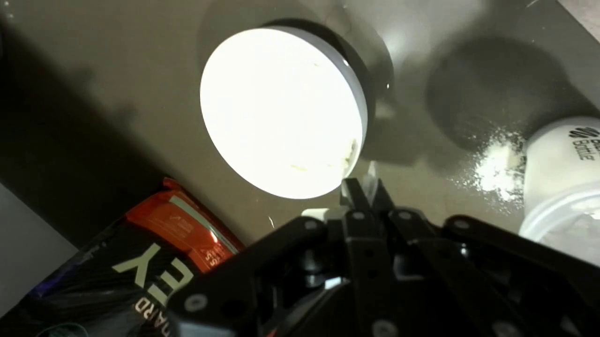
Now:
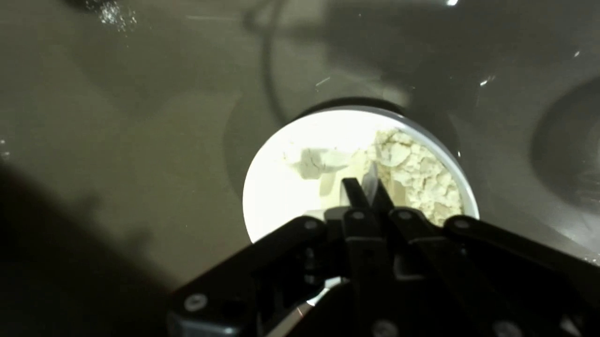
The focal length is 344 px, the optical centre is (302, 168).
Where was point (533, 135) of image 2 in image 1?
[433, 78]
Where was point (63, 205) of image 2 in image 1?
[62, 73]
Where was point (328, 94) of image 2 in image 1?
[284, 14]
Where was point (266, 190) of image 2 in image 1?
[218, 86]
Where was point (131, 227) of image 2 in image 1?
[119, 102]
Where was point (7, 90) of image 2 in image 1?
out of view
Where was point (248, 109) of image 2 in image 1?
[219, 14]
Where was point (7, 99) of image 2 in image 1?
out of view
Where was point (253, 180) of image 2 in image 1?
[208, 77]
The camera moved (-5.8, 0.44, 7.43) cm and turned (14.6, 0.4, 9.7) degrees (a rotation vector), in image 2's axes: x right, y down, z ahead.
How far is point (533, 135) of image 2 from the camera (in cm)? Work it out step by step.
In image 1: (433, 78)
Lens distortion: small
With the camera's turn undone = (433, 78) rotated by (-14.6, -0.4, -9.7) degrees = (416, 148)
Shift in x = 416 − 533 = -117 px
Pixels from centre = 416 − 302 = 114 px
Depth = (focal length × move right − pixels from centre × move ahead) / shift = (344 × (-5.8) − 114 × 7.43) / (-117) = (-1995.2 − 847.02) / (-117) = -2842.22 / (-117) = 24.3 cm
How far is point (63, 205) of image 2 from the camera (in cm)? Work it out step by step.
In image 1: (62, 73)
Lens distortion: small
With the camera's turn undone = (62, 73) rotated by (-14.6, -0.4, -9.7) degrees = (59, 203)
Shift in x = 59 − 63 = -4 px, too small to triangulate
Estimated depth ≈ 44.9 cm
